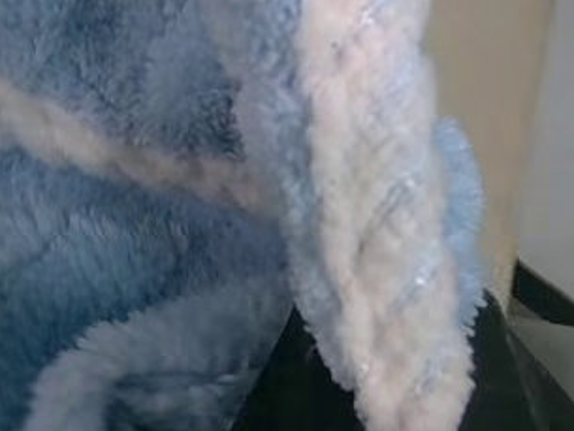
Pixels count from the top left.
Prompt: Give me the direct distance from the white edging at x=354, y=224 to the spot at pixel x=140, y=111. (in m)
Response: around 0.041 metres

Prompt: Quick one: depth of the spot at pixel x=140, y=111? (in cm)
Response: around 9.4 centimetres

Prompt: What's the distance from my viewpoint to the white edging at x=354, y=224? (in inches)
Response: around 2.5 inches

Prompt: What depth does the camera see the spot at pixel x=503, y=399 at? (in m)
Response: around 0.066 metres

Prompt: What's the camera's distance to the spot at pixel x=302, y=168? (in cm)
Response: around 6.3 centimetres

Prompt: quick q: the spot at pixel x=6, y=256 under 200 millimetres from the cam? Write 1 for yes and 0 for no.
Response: 1

